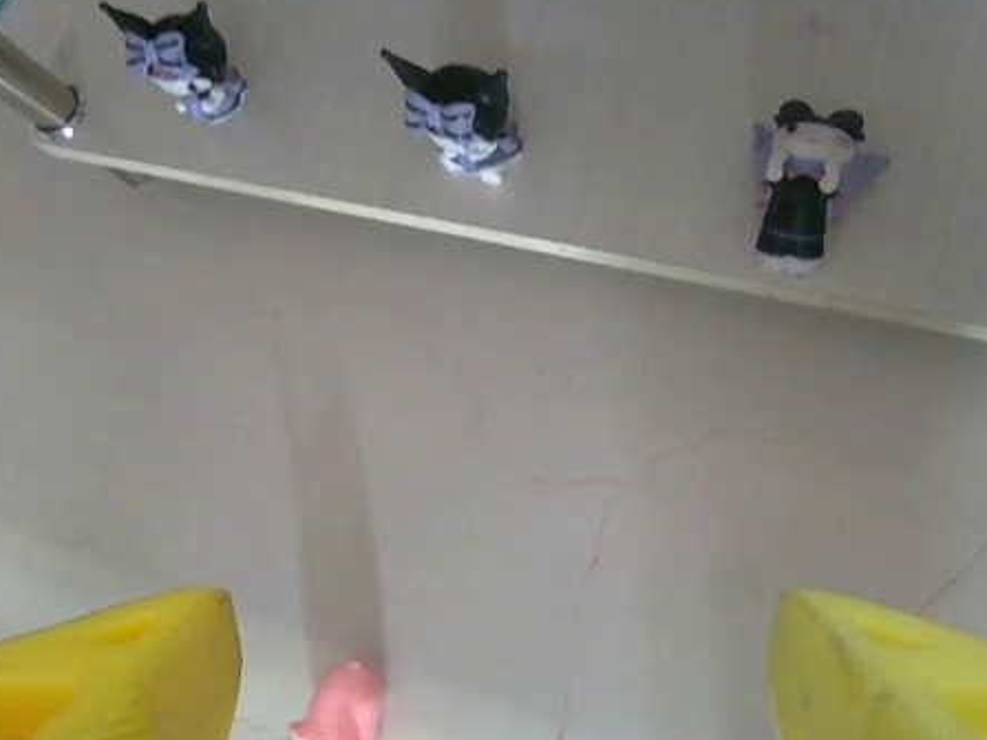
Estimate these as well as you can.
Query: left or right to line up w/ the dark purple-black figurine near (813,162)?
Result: right
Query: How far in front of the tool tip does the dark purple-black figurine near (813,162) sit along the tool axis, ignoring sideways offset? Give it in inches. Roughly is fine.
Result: 9 inches
